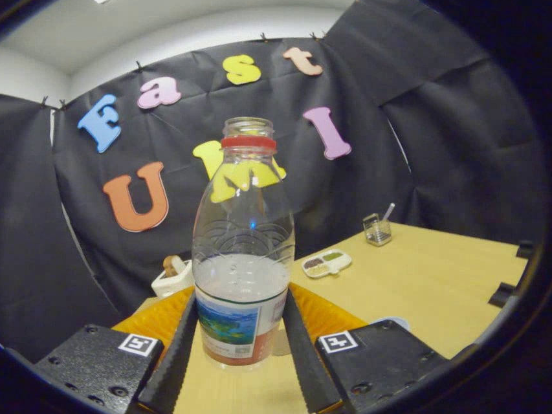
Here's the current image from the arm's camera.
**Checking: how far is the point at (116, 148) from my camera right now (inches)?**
30.0

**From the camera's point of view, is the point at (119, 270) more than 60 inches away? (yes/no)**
no

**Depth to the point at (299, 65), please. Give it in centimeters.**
97.0

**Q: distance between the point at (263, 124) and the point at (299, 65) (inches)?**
49.3

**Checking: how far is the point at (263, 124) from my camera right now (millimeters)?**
110

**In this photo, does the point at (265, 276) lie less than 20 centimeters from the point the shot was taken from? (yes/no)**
yes

